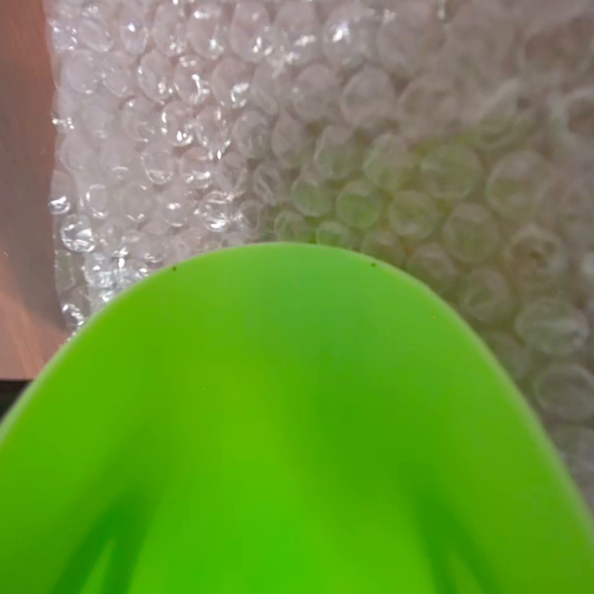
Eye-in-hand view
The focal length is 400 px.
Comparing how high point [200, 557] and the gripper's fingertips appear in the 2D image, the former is lower.
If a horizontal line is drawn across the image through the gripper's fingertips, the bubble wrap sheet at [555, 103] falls above it.
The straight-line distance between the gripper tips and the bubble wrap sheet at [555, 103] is 9.0 cm.
